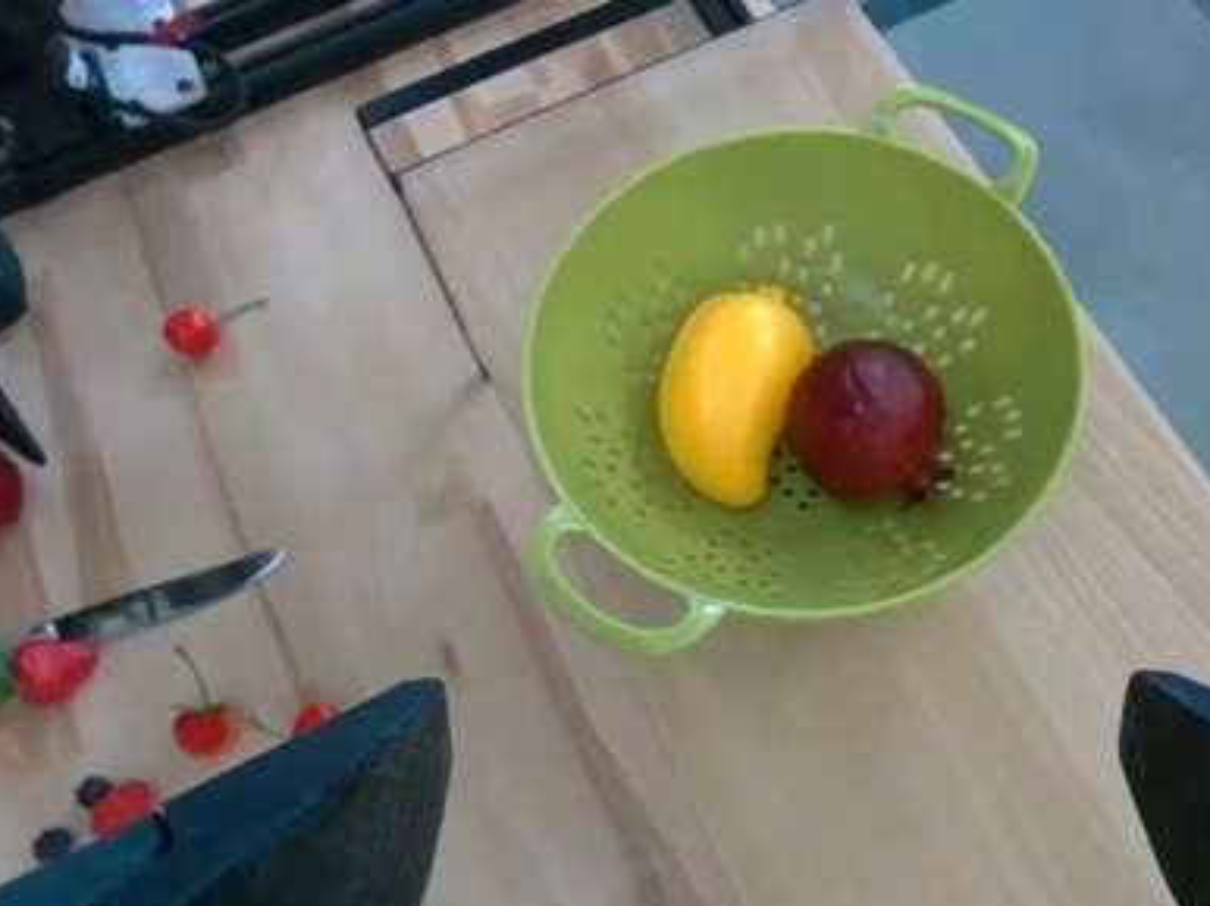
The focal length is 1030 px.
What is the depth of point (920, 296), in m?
0.323
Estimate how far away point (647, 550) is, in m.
0.280
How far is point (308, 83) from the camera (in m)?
0.603
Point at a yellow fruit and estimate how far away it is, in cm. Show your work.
Position in the image: (728, 396)
Edge pixels: (693, 488), (763, 287)
Apparent span = √((763 − 693)² + (488 − 287)²) = 213 px
Real span ≈ 6.5 cm
Depth = focal length × real span / apparent span = 1030 × 6.5 / 213 = 31.4 cm
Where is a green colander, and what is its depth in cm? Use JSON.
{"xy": [628, 289], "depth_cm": 31.6}
